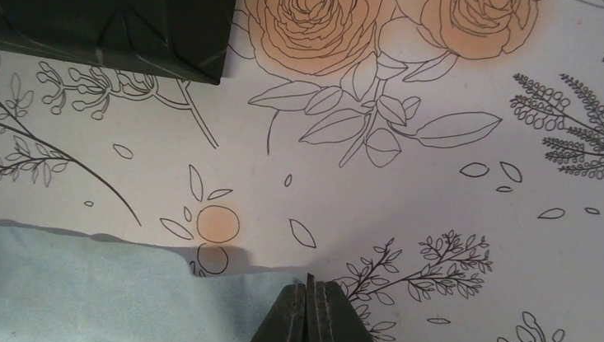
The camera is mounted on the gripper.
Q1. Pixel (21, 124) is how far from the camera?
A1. Maybe 11 cm.

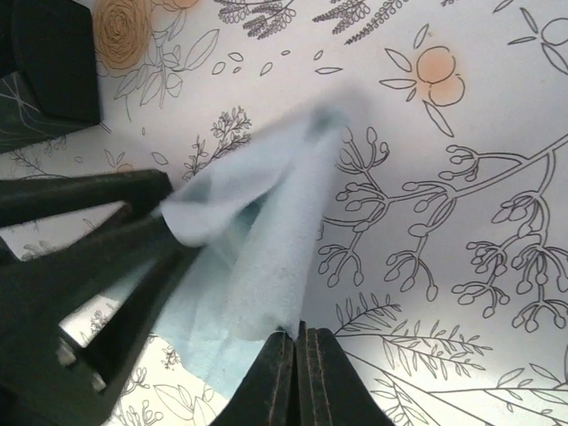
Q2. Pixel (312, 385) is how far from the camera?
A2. Maybe 7 cm.

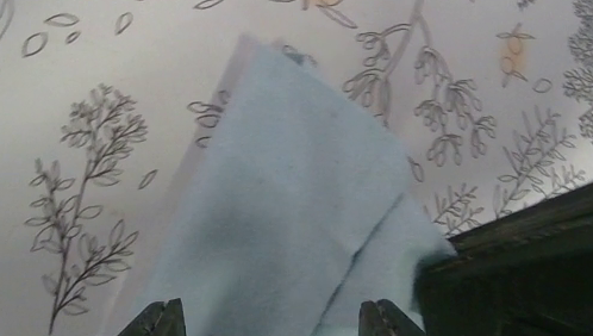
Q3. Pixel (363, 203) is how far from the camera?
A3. Maybe 13 cm.

